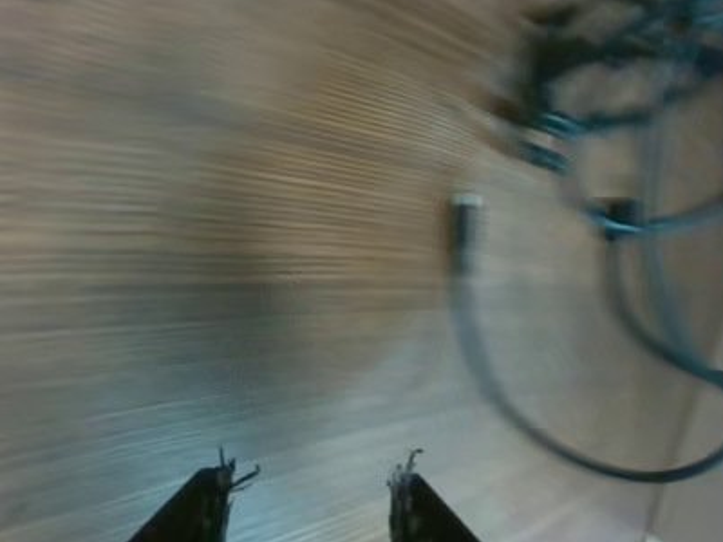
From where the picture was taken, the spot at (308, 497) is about 274 mm away.
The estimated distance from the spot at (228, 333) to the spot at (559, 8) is 243 mm.
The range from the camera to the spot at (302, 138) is 214 mm.
